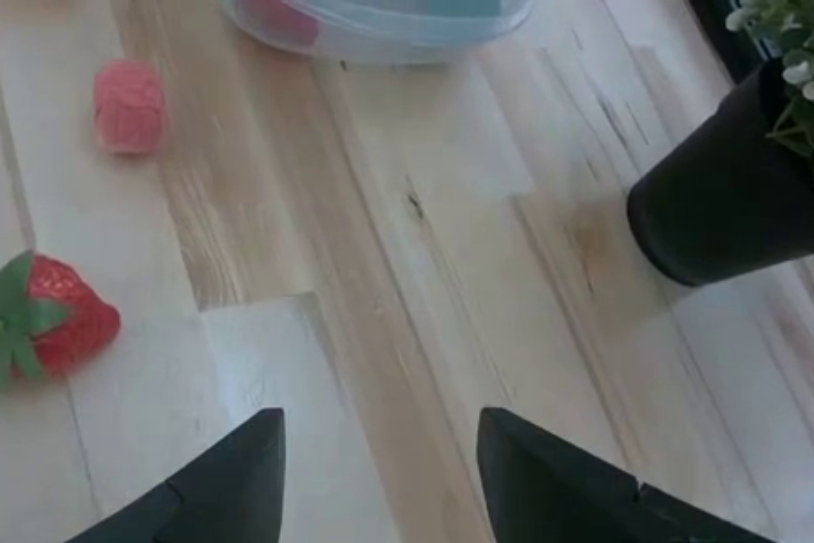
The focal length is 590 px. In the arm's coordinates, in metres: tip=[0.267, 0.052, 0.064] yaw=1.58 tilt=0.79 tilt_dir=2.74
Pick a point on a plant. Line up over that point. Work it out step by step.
Plant: pixel (787, 127)
Going straight down, the gripper lands at: (260, 476)
Gap right in the picture ~ 0.173 m
Gap up in the picture ~ 0.124 m
Picture right, in the arm's axes = (cos(yaw), sin(yaw)) = (cos(1.58), sin(1.58)) = (-0.009, 1.000)
Picture up, in the arm's axes = (-sin(yaw), cos(yaw)) = (-1.000, -0.009)
Move = gap right * picture right + gap up * picture up = 0.173 * (-0.009, 1.000) + 0.124 * (-1.000, -0.009) = (-0.126, 0.172) m
New position = tip + move = (0.267, 0.052) + (-0.126, 0.172) = (0.141, 0.224) m
Length of the move = sqrt((-0.126)**2 + 0.172**2) = 0.213 m
Lined up before moving (within 0.02 m)? 0.213 >= 0.02, so no
